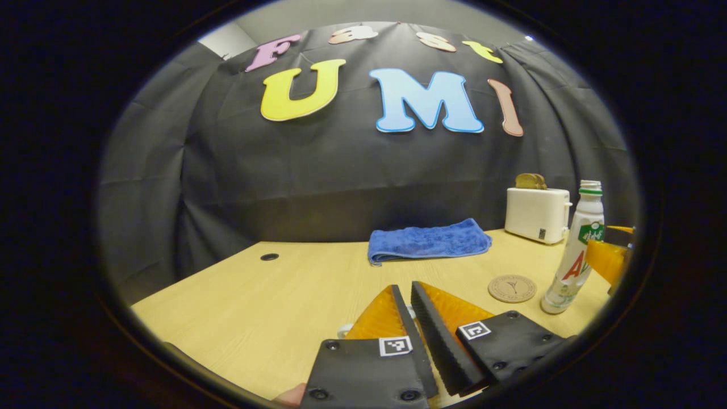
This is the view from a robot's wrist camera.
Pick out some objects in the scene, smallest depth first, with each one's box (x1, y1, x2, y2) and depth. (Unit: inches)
1. blue towel: [368, 218, 492, 266], 17.5 in
2. blue letter M: [369, 69, 484, 133], 19.8 in
3. yellow letter U: [261, 59, 345, 122], 20.7 in

